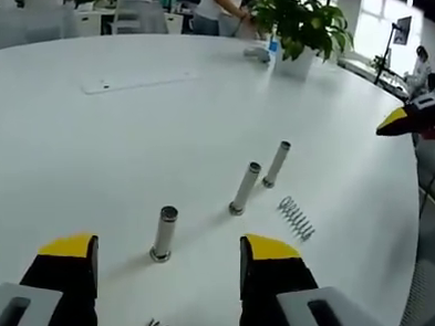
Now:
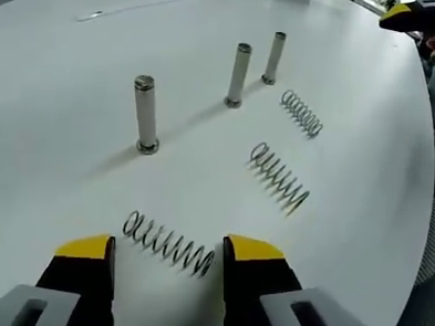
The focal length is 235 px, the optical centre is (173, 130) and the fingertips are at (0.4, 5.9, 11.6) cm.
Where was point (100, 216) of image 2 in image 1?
[118, 318]
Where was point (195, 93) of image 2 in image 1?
[201, 198]
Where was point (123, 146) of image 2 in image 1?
[136, 251]
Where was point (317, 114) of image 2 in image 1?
[310, 219]
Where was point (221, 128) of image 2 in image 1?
[226, 237]
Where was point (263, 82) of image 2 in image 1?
[264, 185]
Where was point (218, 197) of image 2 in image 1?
[222, 303]
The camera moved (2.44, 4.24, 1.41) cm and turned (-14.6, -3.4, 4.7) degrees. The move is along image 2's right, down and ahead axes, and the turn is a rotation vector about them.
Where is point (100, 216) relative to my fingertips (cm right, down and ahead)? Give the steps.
Match in image 1: (118, 318)
Lens distortion: too large to triangulate
Estimated depth ≈ 13.5 cm
Right of the camera ≈ -4.6 cm
Down from the camera ≈ 5.3 cm
From the fingertips = (right, down, depth) - fingertips = (-4.6, 5.3, 13.5) - (0.4, 5.9, 11.6) = (-5.0, -0.6, 1.9) cm
If I closed now, would that point be between the fingertips? no
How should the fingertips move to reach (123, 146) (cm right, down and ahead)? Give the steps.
Match in image 1: (136, 251)
Lens distortion: too large to triangulate
Estimated depth ≈ 17.4 cm
Right of the camera = (x - centre x) · depth / focal length = (123 - 173) · 17.4 / 235 = -3.7 cm
Down from the camera = (y - centre y) · depth / focal length = (146 - 130) · 17.4 / 235 = 1.2 cm
From the fingertips = (right, down, depth) - fingertips = (-3.7, 1.2, 17.4) - (0.4, 5.9, 11.6) = (-4.1, -4.7, 5.8) cm
If I closed now, would that point be between the fingertips? no
